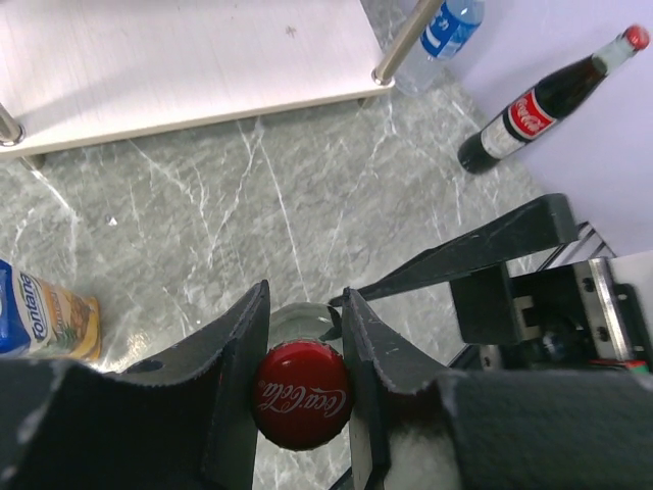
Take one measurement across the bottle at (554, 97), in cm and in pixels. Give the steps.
Physical size: about 5.7 cm
Edge pixels: (541, 79), (567, 116)
Size in pixels = sqrt((567 - 541)^2 + (116 - 79)^2) = 45 px
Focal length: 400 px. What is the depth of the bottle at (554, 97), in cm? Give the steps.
Distance = focal length * physical size / size in pixels = 400 * 5.7 / 45 = 50.7 cm
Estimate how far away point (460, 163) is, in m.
0.66
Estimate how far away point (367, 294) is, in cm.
20.7
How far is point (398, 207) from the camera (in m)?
0.60
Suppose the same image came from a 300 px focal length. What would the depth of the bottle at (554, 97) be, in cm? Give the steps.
Distance = focal length * physical size / size in pixels = 300 * 5.7 / 45 = 38.0 cm
